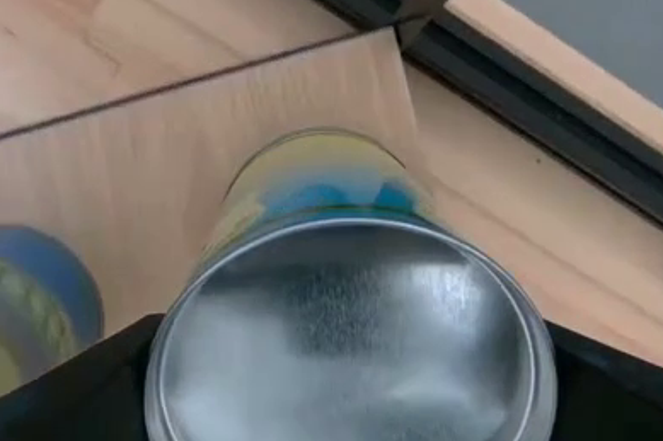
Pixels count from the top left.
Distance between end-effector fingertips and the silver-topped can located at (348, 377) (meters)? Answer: Around 0.013 meters to the silver-topped can located at (348, 377).
